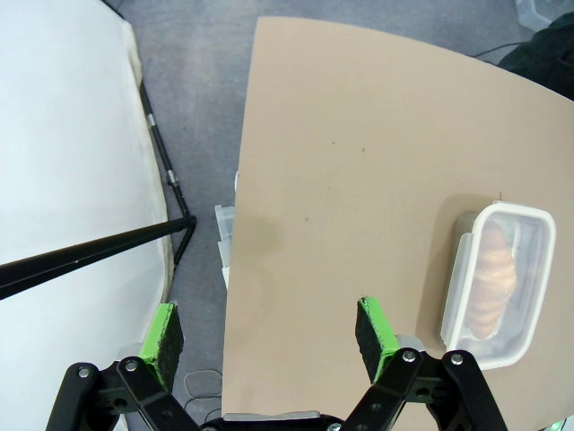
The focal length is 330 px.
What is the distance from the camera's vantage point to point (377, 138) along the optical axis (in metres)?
0.332

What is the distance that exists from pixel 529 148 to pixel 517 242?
12.6 cm

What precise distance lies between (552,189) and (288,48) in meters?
0.398

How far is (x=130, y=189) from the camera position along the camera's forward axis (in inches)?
39.72

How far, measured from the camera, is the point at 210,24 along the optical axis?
1112 millimetres

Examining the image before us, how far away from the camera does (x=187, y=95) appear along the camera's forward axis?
1141mm

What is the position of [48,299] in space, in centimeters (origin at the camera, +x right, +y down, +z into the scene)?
(-50.4, 16.7, 54.5)

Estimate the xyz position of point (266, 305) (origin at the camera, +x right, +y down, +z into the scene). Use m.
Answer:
(-0.022, 0.092, 0.344)

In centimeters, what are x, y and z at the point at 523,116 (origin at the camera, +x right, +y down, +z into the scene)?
(31.3, -13.8, 33.5)

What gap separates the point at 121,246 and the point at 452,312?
0.560 m

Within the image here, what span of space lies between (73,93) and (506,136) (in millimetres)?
989

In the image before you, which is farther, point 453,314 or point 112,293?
point 112,293

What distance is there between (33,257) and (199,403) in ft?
3.948

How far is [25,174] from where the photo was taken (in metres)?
0.529

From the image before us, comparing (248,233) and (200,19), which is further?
(200,19)

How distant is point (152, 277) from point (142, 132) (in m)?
0.542

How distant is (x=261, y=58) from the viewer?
0.320m

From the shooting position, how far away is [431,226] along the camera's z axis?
34.3 centimetres

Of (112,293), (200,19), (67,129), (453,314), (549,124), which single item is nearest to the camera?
(453,314)

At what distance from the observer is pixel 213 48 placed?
1.124 metres

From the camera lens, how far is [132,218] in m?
0.985

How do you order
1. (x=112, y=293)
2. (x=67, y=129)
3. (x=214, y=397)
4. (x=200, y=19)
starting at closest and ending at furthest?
(x=67, y=129)
(x=112, y=293)
(x=200, y=19)
(x=214, y=397)

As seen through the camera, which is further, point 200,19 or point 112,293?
point 200,19
